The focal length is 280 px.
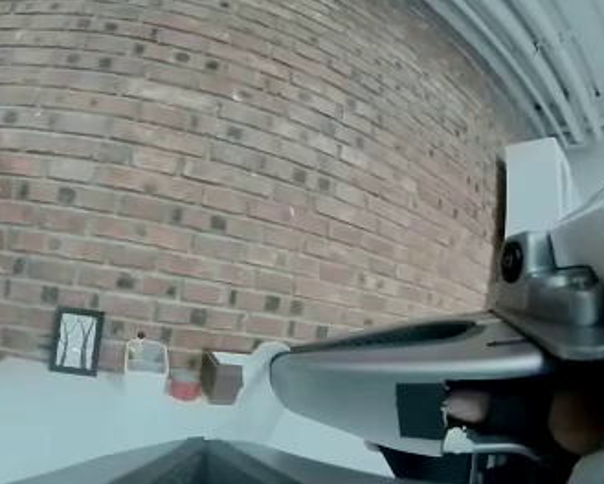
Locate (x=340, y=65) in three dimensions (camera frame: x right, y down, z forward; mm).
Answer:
(153, -577, 906)

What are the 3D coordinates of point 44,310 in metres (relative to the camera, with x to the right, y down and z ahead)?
(-0.556, 0.131, 0.421)

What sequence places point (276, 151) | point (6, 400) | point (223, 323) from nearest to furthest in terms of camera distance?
point (6, 400) < point (223, 323) < point (276, 151)

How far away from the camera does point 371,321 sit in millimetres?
908

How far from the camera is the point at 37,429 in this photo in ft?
0.702

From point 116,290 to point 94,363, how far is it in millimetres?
180

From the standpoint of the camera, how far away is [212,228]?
64.8cm

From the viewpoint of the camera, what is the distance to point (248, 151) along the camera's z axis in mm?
711

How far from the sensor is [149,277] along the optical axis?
561mm

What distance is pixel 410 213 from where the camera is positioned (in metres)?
1.018

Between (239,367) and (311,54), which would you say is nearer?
(239,367)

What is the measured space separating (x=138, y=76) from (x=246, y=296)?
24.47 inches

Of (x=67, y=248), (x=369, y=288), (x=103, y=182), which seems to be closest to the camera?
(x=67, y=248)

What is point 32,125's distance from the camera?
0.435 metres

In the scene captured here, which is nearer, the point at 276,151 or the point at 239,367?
the point at 239,367

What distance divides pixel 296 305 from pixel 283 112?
20.86 inches

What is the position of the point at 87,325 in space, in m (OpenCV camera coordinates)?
(-0.459, 0.170, 0.458)

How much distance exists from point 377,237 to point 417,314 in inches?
13.71

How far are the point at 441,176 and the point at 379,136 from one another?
1.146ft

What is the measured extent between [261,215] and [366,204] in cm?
35.5

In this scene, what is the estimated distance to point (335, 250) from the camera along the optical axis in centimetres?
83.4

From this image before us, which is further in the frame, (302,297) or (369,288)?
(369,288)

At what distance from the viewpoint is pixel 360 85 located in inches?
37.08
